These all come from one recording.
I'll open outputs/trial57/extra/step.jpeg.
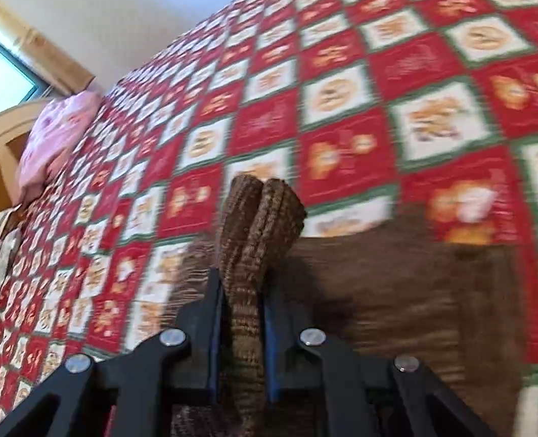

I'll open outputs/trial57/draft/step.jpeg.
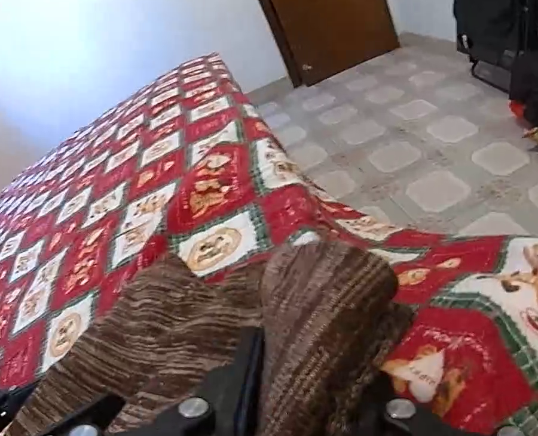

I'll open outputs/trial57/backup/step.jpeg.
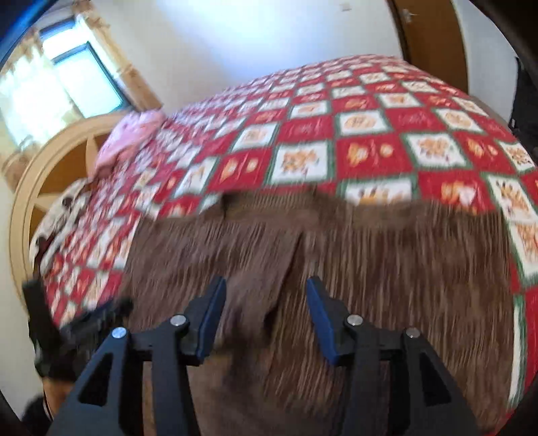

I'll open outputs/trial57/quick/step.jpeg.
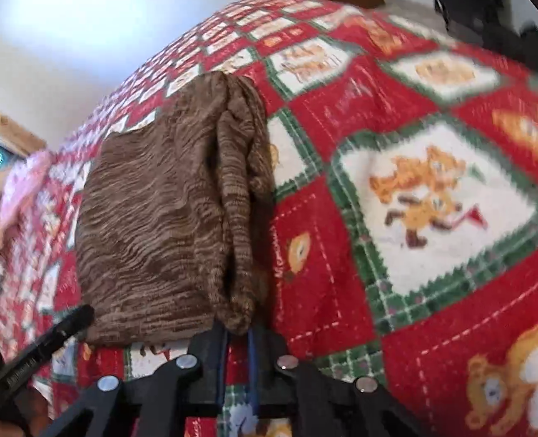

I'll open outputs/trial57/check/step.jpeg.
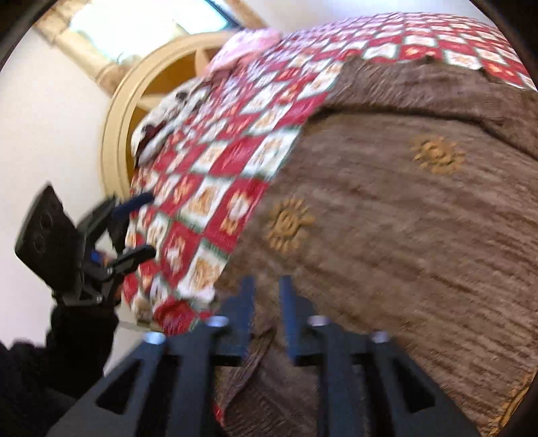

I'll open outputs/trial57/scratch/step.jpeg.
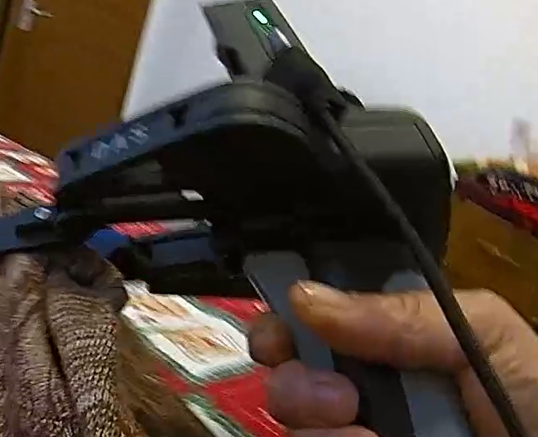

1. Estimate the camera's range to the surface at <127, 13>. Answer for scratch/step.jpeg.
That's 212.3 cm.
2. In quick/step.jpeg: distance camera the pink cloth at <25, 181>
Roughly 92.1 cm from the viewpoint.
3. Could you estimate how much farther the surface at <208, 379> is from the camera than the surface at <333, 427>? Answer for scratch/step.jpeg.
14.9 cm.
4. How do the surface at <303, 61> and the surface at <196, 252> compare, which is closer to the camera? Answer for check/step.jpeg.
The surface at <196, 252>, I think.
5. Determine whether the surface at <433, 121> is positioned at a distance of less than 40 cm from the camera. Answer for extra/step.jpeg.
yes
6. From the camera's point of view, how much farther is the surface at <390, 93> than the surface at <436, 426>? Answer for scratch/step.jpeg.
About 146.1 cm.
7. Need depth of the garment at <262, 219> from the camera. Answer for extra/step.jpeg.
I'd say 11.6 cm.
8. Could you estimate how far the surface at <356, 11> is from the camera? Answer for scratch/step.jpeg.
164.1 cm, roughly.
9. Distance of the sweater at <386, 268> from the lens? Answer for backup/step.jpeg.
Approximately 12.2 cm.
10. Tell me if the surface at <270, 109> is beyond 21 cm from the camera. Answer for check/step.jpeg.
yes
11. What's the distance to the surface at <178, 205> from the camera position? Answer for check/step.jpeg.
Looks like 33.5 cm.
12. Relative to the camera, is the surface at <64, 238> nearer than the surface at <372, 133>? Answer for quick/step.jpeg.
no
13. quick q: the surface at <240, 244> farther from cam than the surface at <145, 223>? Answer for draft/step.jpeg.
no
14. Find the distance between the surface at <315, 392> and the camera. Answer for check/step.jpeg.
I'd say 9.9 cm.
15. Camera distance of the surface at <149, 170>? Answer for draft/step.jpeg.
Approximately 51.9 cm.
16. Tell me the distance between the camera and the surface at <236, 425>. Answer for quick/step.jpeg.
The surface at <236, 425> sits about 9.1 cm away.
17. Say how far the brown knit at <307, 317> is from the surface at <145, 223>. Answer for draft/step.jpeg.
roughly 33.3 cm
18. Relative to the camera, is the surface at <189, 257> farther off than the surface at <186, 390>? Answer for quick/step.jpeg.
yes
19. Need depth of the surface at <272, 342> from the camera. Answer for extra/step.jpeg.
Depth: 7.8 cm.
